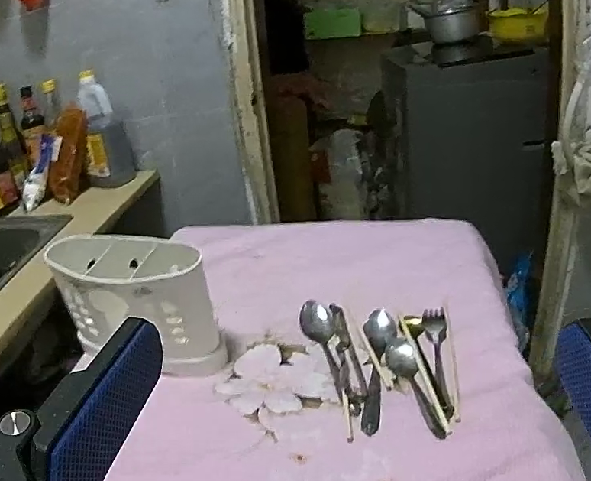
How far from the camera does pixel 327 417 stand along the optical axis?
40.0 centimetres

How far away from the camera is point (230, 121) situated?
0.96 m

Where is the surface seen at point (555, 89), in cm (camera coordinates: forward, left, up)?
(90.2, -58.4, 33.4)

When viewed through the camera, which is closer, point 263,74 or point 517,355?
point 517,355

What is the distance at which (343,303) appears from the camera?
0.55m

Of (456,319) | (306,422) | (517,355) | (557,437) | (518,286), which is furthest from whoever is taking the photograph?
(518,286)

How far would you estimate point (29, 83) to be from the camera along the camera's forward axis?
0.97 meters

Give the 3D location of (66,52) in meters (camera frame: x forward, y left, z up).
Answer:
(0.923, 0.539, 0.408)

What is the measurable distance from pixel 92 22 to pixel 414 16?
1.47 m

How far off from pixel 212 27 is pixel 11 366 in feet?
2.38

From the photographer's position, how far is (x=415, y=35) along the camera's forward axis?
1.87m

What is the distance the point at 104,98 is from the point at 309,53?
136.0 centimetres

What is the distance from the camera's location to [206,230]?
740 mm

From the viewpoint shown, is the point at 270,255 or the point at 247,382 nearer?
the point at 247,382

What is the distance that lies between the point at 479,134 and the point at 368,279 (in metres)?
0.87

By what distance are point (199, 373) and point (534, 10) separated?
133.4 cm

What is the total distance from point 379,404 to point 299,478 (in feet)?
0.34

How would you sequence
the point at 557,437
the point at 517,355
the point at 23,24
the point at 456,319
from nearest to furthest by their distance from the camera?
the point at 557,437 < the point at 517,355 < the point at 456,319 < the point at 23,24

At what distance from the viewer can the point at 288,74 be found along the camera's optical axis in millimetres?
1901

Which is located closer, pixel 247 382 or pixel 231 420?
pixel 231 420

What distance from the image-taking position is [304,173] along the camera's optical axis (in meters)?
1.91

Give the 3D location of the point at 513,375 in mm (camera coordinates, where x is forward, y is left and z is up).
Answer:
(405, -204, -136)

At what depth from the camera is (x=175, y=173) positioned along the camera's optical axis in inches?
40.68
